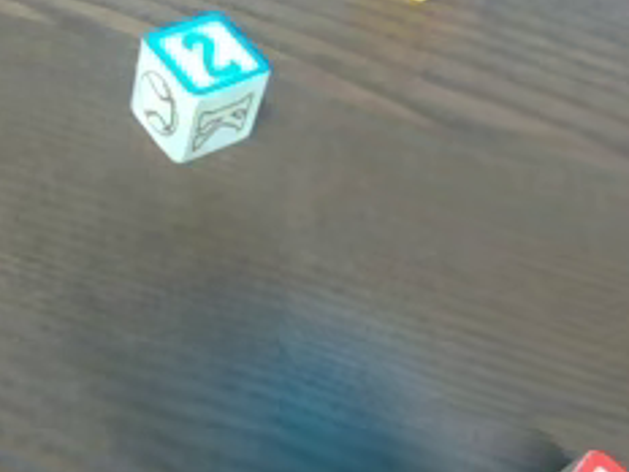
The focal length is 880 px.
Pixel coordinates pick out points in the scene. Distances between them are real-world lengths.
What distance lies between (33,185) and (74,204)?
14 millimetres

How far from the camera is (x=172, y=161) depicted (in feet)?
0.902

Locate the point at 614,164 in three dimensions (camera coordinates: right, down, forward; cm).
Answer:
(9.9, -2.5, 33.0)

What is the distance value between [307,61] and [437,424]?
139mm

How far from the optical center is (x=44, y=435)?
0.211 m

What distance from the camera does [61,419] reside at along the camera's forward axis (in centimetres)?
21.4

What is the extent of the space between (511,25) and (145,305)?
0.655ft

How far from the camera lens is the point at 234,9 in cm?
32.8

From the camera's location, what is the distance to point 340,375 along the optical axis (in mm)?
246

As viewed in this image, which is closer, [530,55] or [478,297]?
[478,297]

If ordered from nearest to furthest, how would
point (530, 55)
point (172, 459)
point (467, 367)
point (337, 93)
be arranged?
point (172, 459) → point (467, 367) → point (337, 93) → point (530, 55)

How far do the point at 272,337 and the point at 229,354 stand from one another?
0.045ft

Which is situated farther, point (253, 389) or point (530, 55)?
point (530, 55)

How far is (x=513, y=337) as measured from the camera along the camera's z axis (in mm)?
272

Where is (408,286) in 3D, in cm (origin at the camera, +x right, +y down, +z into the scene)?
(2.6, 1.5, 27.2)

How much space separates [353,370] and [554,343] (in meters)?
0.063

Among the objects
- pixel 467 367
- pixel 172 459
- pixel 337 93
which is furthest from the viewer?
pixel 337 93

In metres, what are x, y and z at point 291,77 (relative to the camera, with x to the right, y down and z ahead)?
(-0.009, -0.055, 0.314)

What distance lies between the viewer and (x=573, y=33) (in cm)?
37.1

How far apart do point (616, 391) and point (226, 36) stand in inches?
5.92

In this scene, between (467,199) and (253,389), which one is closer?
(253,389)

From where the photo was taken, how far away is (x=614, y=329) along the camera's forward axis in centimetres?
28.4

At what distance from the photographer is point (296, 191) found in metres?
0.282
